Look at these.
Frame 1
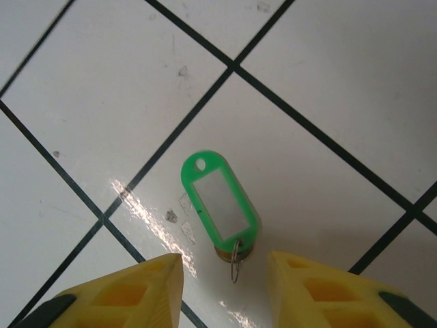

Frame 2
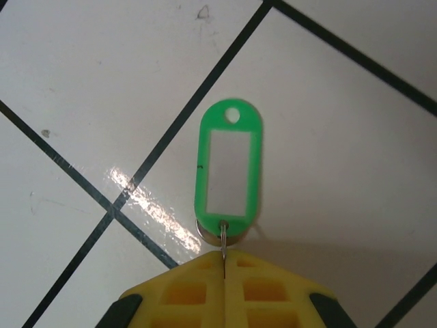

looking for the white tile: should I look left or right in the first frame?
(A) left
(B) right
B
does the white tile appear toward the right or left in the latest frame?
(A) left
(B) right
A
